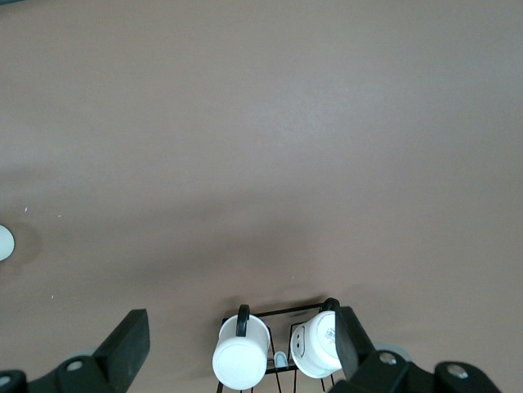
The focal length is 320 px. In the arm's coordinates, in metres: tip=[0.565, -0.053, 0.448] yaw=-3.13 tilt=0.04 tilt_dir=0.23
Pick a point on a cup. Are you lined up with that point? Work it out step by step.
Cup: pixel (243, 339)
Going straight down, the gripper lands at: (263, 199)
Error right in the picture ≈ -0.032 m
Error up in the picture ≈ -0.211 m
Picture right, in the arm's axes = (cos(yaw), sin(yaw)) = (cos(-3.13), sin(-3.13)) = (-1.000, -0.012)
Picture up, in the arm's axes = (-sin(yaw), cos(yaw)) = (0.012, -1.000)
Move = error right × picture right + error up × picture up = -0.032 × (-1.000, -0.012) + (-0.211) × (0.012, -1.000) = (0.029, 0.211) m
Target = tip + move = (0.565, -0.053) + (0.029, 0.211) = (0.594, 0.158) m
Length of the move = √(0.029² + 0.211²) = 0.213 m
Lined up (within 0.02 m)? 0.213 ≥ 0.02, so no
